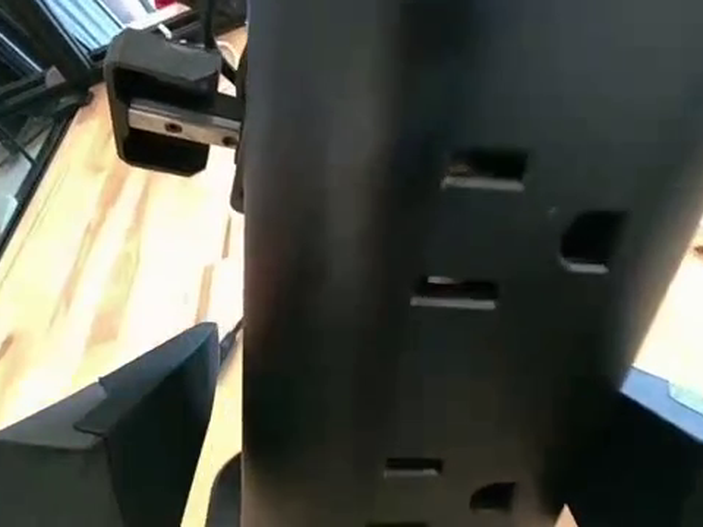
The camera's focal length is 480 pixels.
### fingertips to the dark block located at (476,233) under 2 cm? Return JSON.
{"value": false}

